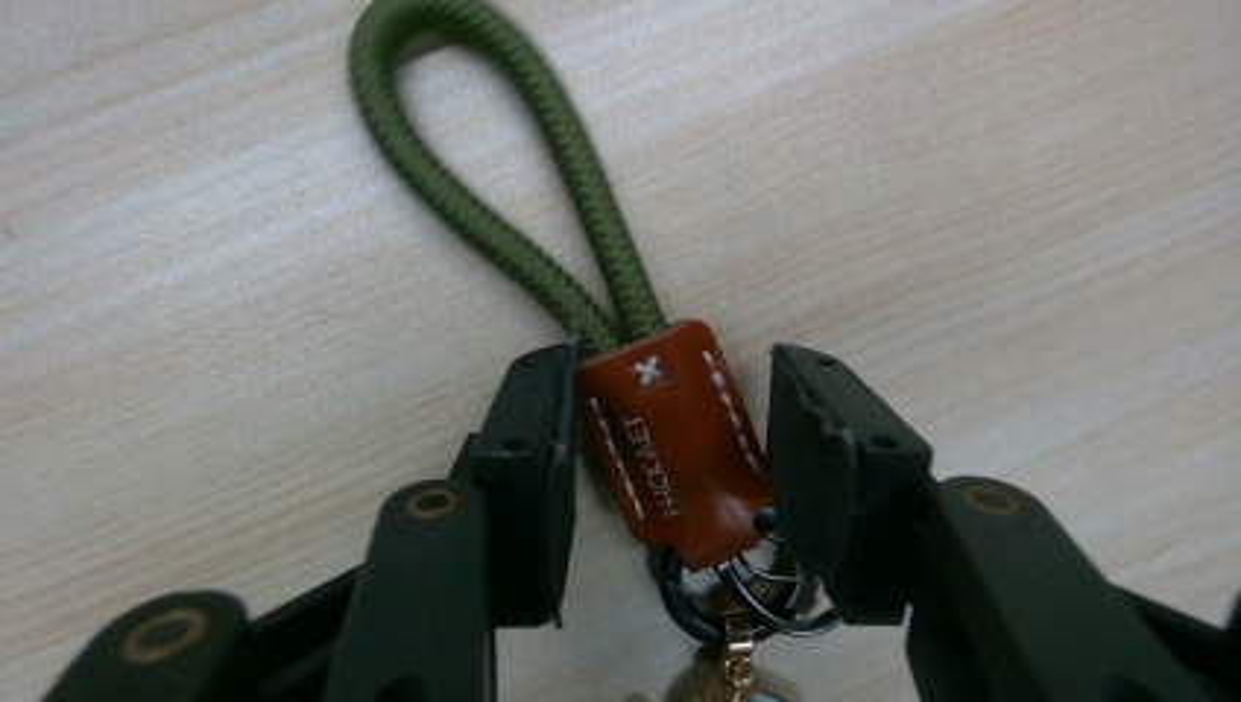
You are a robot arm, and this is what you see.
Work out how long the orange label is. Round it. Don't use digits. four centimetres
need width of the orange label
Round it. Don't use digits. two centimetres
